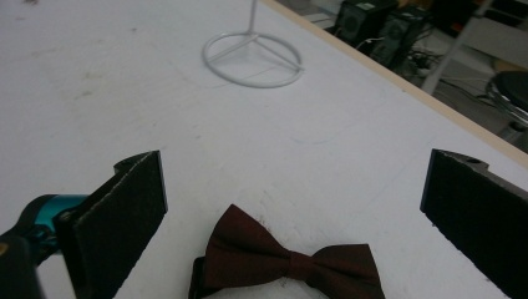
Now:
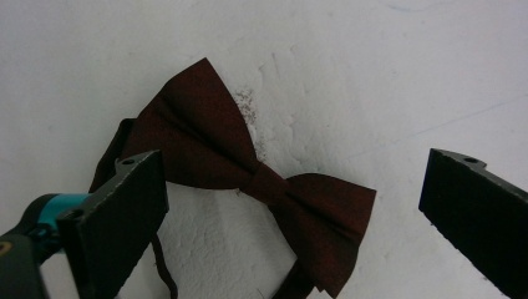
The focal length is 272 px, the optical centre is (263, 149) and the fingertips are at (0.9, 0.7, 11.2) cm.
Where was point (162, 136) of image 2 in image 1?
[223, 260]
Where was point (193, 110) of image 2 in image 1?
[237, 235]
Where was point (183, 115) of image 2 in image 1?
[231, 241]
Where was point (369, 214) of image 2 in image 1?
[373, 261]
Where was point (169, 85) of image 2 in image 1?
[218, 226]
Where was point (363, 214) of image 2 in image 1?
[369, 262]
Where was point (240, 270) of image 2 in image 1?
out of view
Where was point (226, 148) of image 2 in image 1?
[266, 250]
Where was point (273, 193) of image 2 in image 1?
[306, 265]
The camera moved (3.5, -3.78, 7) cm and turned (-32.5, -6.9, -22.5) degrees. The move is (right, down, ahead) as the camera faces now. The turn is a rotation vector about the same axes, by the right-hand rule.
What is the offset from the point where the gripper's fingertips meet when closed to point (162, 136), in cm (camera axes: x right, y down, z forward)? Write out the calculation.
Same point in image 1: (223, 260)
Lens distortion: small
With the camera's turn undone = (223, 260) rotated by (32.5, 6.9, 22.5) degrees = (250, 87)
Parallax in x = 250 - 162 = 88 px
Pixels from centre = 250 - 263 = -13 px
Depth = (focal length * move right - pixels from centre * move ahead) / parallax = (272 * 3.5 - (-13) * 7) / 88 = (952 - (-91)) / 88 = 1043 / 88 = 11.9 cm
Right of the camera = (x - centre x) * depth / focal length = (162 - 263) * 11.9 / 272 = -4.4 cm
Down from the camera = (y - centre y) * depth / focal length = (136 - 149) * 11.9 / 272 = -0.6 cm
Offset = (right, down, depth) - fingertips = (-4.4, -0.6, 11.9) - (0.9, 0.7, 11.2) = (-5.3, -1.3, 0.7) cm
Between the fingers? no
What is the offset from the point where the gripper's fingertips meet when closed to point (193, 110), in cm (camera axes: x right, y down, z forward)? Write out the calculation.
Same point in image 1: (237, 235)
Lens distortion: small
With the camera's turn undone = (237, 235) rotated by (32.5, 6.9, 22.5) degrees = (270, 70)
Parallax in x = 270 - 193 = 77 px
Pixels from centre = 270 - 263 = 7 px
Depth = (focal length * move right - pixels from centre * move ahead) / parallax = (272 * 3.5 - 7 * 7) / 77 = (952 - 49) / 77 = 903 / 77 = 11.7 cm
Right of the camera = (x - centre x) * depth / focal length = (193 - 263) * 11.7 / 272 = -3.0 cm
Down from the camera = (y - centre y) * depth / focal length = (110 - 149) * 11.7 / 272 = -1.7 cm
Offset = (right, down, depth) - fingertips = (-3.0, -1.7, 11.7) - (0.9, 0.7, 11.2) = (-3.9, -2.4, 0.5) cm
Between the fingers? no
